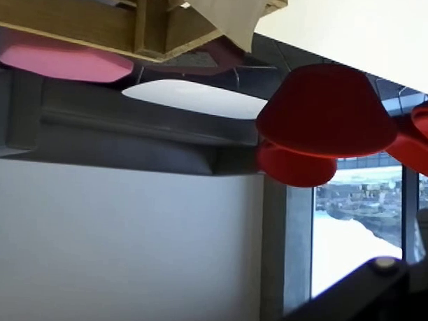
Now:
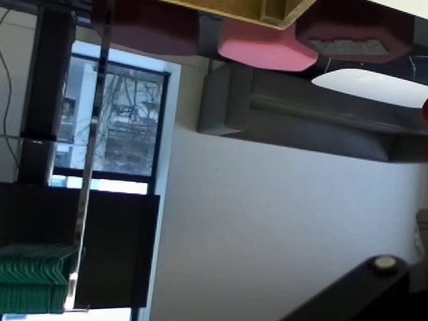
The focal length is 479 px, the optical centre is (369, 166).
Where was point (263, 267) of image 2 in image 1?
[67, 308]
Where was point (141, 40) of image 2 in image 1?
out of view
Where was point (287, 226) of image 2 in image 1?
[96, 256]
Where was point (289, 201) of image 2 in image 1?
[96, 228]
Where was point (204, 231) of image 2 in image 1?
out of view
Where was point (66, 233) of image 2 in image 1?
out of view
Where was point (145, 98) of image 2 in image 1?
out of view
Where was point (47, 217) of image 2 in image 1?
out of view
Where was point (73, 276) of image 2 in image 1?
out of view
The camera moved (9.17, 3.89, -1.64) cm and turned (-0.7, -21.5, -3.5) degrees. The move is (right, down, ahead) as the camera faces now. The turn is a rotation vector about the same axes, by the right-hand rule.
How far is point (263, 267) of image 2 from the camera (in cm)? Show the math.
Match in image 1: (67, 308)
Lens distortion: small
With the camera's turn undone = (67, 308) rotated by (0.7, 21.5, 3.5) degrees = (272, 271)
Shift in x = 272 − 263 = 9 px, too small to triangulate
Depth ≈ 435.6 cm
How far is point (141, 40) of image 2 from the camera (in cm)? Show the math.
Match in image 1: out of view, so can't triangulate
Depth ≈ 225.3 cm
